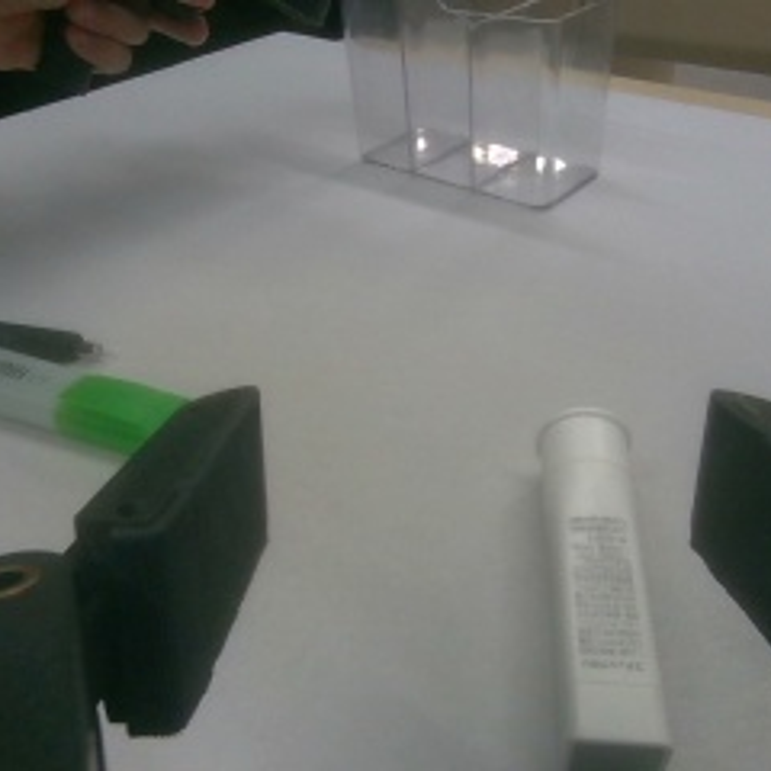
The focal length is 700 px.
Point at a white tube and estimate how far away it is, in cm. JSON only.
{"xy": [599, 583], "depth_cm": 15.6}
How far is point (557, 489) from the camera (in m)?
0.18
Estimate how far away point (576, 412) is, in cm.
19.5
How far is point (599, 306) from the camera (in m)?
0.28
